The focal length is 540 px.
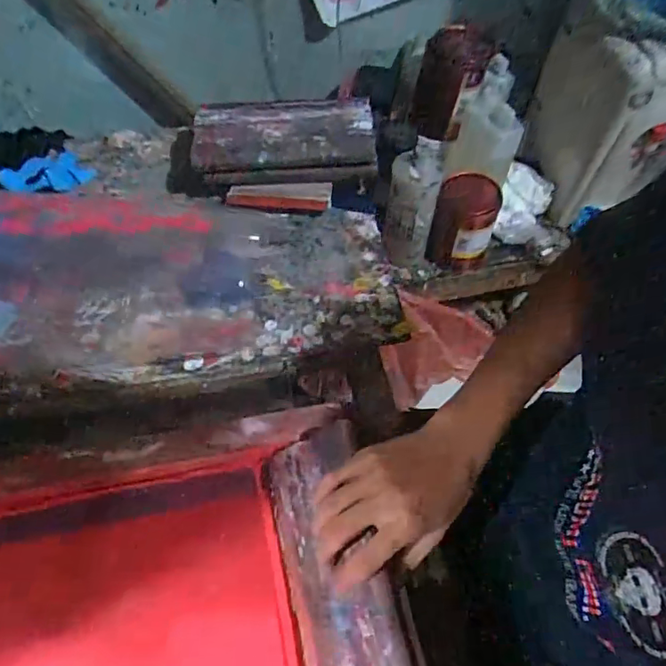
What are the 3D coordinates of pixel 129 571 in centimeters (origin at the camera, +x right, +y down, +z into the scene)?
(-17.8, 20.8, 47.3)

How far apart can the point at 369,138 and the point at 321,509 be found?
42.0 centimetres

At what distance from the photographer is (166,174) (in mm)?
693

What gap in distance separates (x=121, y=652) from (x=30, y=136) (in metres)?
0.620

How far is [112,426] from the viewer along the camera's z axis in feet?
1.853

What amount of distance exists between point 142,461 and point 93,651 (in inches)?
6.06

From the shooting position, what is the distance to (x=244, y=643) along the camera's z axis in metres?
0.452

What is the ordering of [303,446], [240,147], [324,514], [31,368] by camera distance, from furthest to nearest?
1. [240,147]
2. [31,368]
3. [303,446]
4. [324,514]

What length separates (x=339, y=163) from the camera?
0.627m

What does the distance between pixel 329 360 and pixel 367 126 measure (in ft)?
0.909

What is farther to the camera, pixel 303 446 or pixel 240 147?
pixel 240 147

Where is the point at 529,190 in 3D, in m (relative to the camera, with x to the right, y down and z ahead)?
(0.336, -0.243, 0.926)

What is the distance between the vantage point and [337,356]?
1.913 feet

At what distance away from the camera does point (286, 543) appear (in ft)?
1.475

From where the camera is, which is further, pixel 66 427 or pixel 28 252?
pixel 28 252

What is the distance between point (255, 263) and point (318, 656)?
403mm

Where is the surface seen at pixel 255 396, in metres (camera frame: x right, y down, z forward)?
(-0.083, 0.068, 0.581)

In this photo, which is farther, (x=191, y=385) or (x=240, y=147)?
(x=240, y=147)

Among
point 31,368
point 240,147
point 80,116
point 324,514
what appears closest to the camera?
point 324,514

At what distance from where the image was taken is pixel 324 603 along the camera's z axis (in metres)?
0.412

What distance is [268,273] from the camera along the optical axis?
2.052 feet

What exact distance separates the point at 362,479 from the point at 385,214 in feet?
1.720

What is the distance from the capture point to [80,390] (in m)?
0.554
